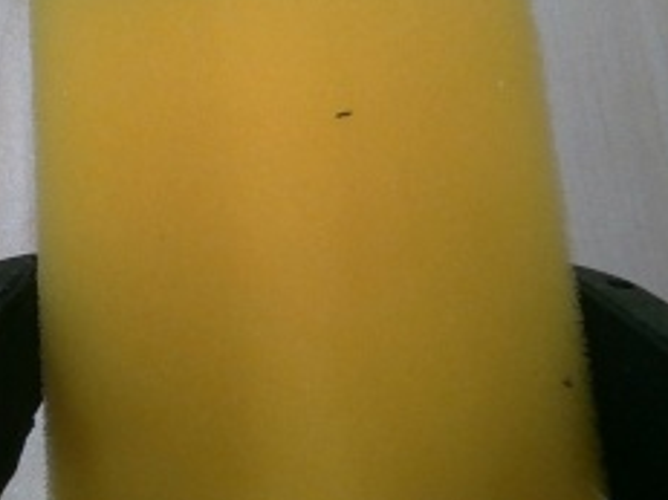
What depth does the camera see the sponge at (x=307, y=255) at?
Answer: Looks like 7.1cm.
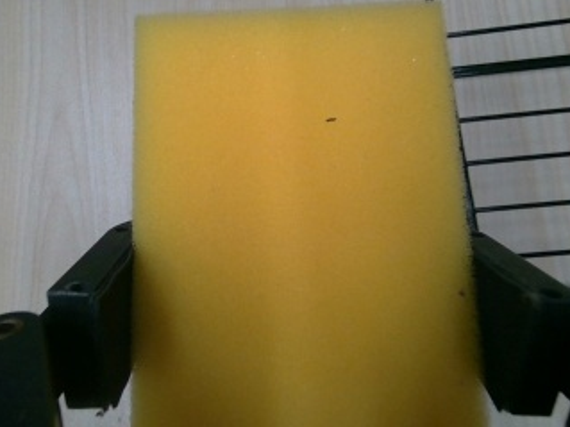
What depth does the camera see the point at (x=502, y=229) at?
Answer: Looks like 18.1cm.
